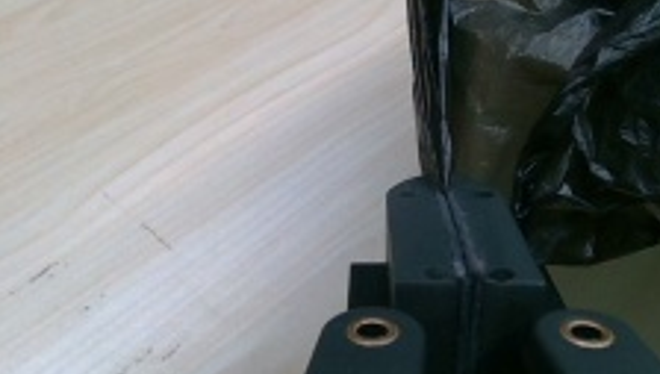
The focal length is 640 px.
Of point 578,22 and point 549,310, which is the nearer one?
point 549,310

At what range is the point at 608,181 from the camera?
11.1cm

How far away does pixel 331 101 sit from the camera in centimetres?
35.8

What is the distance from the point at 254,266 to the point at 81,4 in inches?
8.38

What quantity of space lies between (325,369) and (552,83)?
0.263ft

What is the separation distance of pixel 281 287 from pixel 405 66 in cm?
17.0

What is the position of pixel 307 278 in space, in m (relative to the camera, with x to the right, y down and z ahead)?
(-0.009, 0.040, 0.283)

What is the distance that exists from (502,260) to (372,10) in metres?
0.358

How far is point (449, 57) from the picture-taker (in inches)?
5.03

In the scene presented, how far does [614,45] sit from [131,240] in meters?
0.233

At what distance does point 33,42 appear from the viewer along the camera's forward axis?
0.367 m

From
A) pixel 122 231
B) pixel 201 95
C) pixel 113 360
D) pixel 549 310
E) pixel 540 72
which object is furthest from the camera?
pixel 201 95

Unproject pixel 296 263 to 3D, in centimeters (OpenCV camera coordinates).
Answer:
(-1.5, 3.4, 28.8)

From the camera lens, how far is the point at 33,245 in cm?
28.3

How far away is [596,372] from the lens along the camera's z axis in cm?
6.3

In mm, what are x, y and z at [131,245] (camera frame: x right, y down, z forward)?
(-86, 26, 287)

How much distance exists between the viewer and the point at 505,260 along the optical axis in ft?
0.274

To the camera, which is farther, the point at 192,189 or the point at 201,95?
the point at 201,95

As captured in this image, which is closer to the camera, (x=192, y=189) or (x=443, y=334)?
(x=443, y=334)

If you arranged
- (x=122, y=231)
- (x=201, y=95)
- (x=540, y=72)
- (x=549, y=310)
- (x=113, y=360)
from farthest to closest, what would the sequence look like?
(x=201, y=95), (x=122, y=231), (x=113, y=360), (x=540, y=72), (x=549, y=310)

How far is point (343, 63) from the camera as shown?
1.249 feet

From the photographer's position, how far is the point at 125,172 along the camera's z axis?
0.313m
